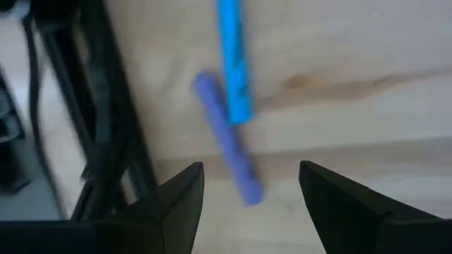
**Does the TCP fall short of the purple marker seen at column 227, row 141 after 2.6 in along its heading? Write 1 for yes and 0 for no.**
1

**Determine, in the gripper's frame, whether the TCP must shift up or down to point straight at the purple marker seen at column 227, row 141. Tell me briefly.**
Shift down.

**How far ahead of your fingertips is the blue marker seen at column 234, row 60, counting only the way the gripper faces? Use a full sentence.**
Moving straight along its axis, the tool tip reaches the level of the blue marker seen at column 234, row 60 after 3.2 in.

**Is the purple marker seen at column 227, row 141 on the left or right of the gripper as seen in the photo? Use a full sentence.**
To center on the purple marker seen at column 227, row 141, the arm must translate left.

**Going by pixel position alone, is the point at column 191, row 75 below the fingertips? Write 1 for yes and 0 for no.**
0.

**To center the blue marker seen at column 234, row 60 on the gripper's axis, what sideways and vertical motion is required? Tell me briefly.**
The gripper should go 0.2 in left and 1.8 in up.

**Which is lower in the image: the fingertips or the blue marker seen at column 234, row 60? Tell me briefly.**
The fingertips are lower in the image.

